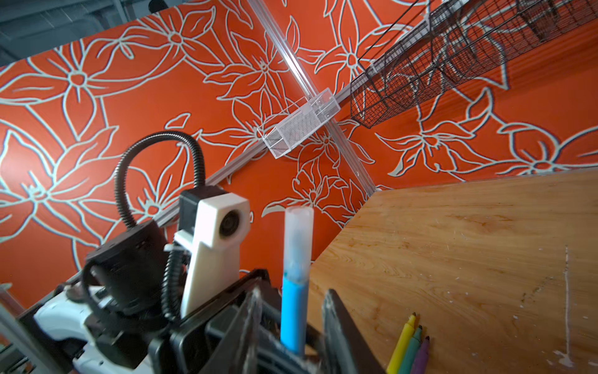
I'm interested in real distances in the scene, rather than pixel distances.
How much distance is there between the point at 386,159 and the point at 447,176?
0.199m

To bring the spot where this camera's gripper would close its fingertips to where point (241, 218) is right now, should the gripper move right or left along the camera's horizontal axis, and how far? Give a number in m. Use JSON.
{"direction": "left", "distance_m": 0.036}

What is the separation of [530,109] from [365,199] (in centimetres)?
56.7

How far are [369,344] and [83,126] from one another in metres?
0.849

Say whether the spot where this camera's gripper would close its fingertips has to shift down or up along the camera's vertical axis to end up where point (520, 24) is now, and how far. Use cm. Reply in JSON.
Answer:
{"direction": "up", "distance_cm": 31.4}

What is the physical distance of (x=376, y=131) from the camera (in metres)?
0.757

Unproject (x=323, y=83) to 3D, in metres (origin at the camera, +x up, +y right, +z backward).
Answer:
(0.353, 0.120, -0.807)

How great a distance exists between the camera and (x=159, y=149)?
638 mm

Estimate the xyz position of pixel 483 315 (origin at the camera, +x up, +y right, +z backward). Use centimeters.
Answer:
(-19.1, 29.0, -31.6)

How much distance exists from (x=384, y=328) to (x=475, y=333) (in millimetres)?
137

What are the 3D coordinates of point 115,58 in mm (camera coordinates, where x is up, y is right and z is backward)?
(339, -522, -618)

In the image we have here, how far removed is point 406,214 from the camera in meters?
0.635

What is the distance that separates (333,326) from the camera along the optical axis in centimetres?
7.6

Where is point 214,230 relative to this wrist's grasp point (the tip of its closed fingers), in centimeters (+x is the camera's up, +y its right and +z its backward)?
(2.1, -4.9, -4.2)

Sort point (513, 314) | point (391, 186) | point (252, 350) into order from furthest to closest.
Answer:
point (391, 186) → point (513, 314) → point (252, 350)

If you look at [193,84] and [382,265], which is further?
[193,84]

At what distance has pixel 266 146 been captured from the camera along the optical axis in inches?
30.01

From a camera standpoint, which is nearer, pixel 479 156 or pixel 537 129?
pixel 537 129

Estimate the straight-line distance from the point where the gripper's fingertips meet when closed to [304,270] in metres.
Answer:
0.019

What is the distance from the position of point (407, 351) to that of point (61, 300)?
501mm

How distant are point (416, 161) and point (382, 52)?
338 millimetres

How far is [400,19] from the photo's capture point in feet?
1.667

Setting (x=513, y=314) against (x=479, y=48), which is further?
(x=479, y=48)

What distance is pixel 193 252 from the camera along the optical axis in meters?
0.146

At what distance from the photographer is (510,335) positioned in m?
0.280

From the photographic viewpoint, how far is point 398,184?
80.4cm

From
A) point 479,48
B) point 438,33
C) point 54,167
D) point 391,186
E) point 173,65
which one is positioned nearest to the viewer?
point 479,48
